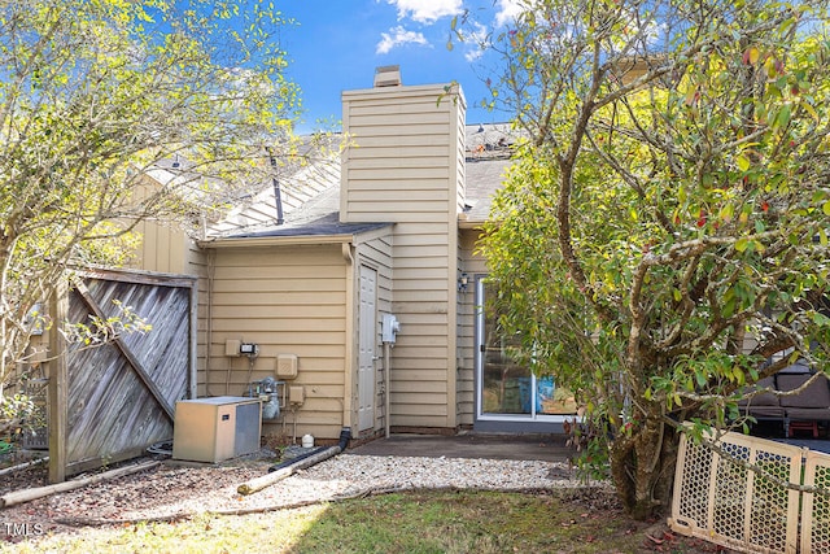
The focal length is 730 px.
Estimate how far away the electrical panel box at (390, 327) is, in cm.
877.3
